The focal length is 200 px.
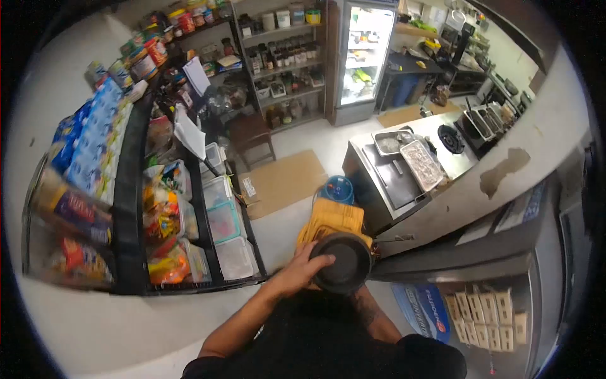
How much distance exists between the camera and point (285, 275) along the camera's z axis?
330mm

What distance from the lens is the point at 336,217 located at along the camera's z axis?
53.6 cm

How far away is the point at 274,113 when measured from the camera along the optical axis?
196.8 cm

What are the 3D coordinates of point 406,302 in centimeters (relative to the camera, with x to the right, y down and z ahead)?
(36.0, 37.8, 51.4)

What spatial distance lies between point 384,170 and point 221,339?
1.122 m

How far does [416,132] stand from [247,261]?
148.5 cm

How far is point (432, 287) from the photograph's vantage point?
36.5cm

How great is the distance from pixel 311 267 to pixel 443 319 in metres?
0.406

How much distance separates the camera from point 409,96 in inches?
83.85

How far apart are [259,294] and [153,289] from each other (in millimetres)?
278

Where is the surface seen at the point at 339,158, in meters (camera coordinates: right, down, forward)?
(0.413, -0.368, 2.057)

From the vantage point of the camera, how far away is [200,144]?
0.944 meters

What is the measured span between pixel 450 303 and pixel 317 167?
1810mm

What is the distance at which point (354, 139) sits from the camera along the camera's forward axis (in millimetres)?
1180

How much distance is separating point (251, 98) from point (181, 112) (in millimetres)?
1023

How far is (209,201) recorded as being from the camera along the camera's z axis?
116.7 centimetres

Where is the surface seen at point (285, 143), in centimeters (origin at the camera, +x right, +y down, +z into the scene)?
(-16.2, -51.5, 200.2)

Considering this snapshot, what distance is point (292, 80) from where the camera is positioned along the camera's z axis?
1770 mm
